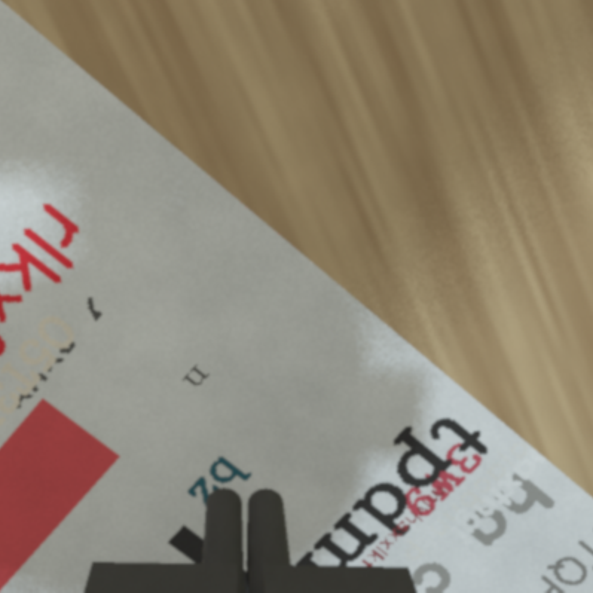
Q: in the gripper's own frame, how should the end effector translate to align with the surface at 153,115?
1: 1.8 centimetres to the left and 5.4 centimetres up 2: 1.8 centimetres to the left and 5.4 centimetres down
1
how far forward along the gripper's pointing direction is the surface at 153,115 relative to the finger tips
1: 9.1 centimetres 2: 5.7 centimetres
2
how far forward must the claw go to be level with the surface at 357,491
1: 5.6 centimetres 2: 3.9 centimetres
1
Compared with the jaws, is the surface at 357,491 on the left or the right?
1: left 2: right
2
